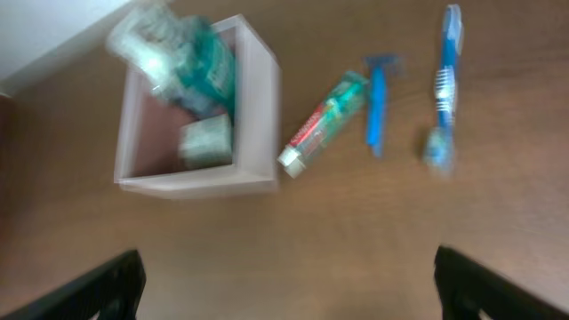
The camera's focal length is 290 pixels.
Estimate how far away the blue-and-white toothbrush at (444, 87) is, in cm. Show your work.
Real size ≈ 2.5 cm
Opposite edges: (434, 86), (457, 89)
Apparent size = sqrt((457 - 434)^2 + (89 - 86)^2) = 23 px
Depth = focal length * real size / apparent size = 290 * 2.5 / 23 = 31.5 cm
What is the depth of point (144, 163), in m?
0.423
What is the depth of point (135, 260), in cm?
9.1
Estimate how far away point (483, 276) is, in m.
0.072
